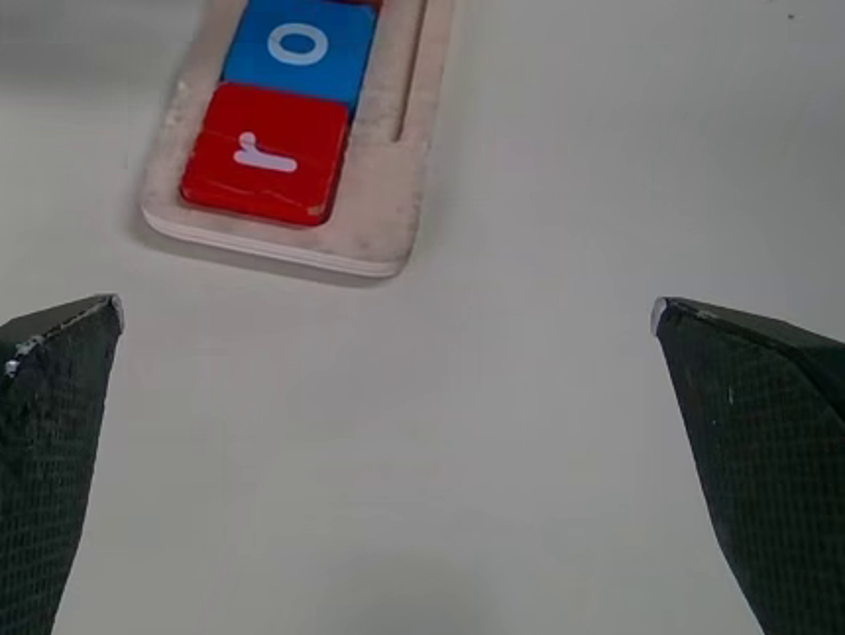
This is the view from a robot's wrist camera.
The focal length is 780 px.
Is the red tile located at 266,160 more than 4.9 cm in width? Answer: no
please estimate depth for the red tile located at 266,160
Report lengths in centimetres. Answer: about 16.4 cm
